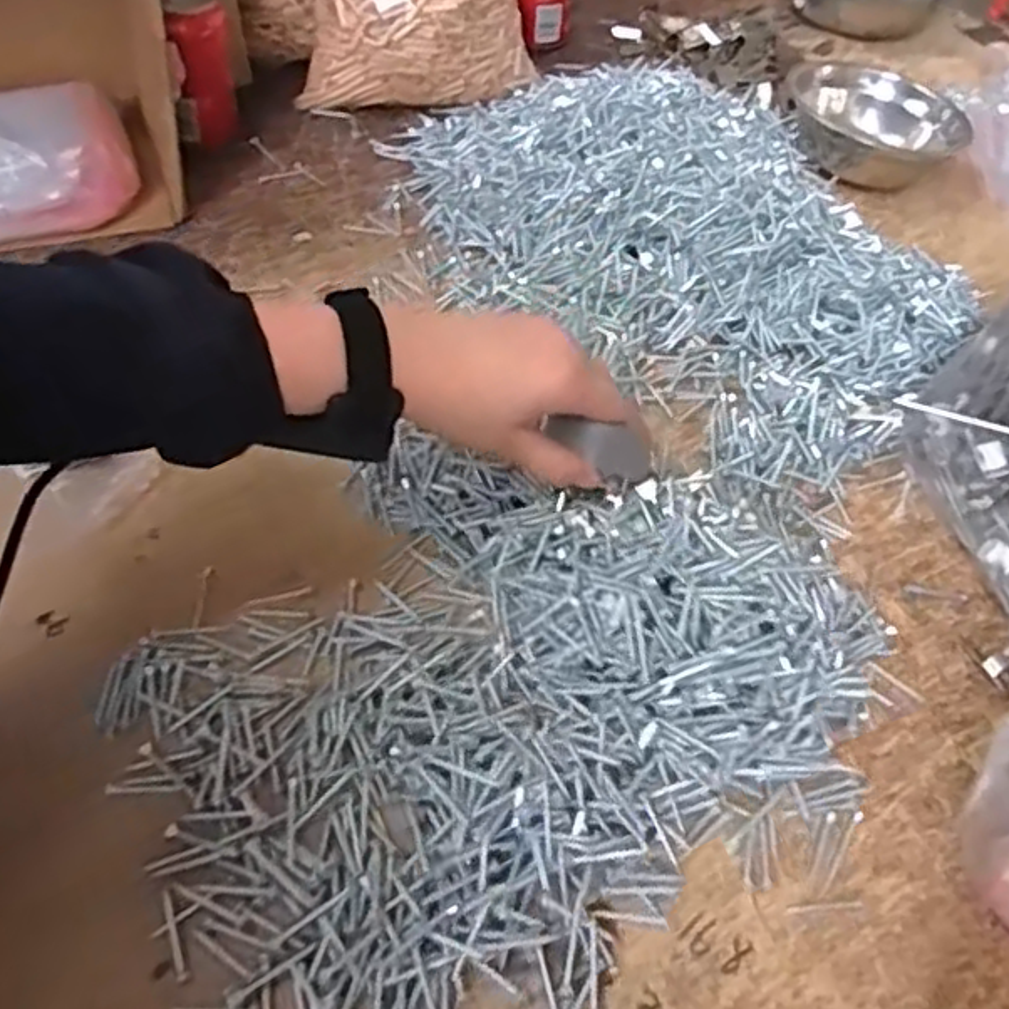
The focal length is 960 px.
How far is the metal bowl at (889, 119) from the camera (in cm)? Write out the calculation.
Opposite edges: (784, 96), (969, 143)
True span ~ 16.5 cm
Span in the image = sqrt((969 - 784)**2 + (143 - 96)**2) = 191 px
Depth = focal length * true span / span in the image = 960 * 16.5 / 191 = 82.9 cm
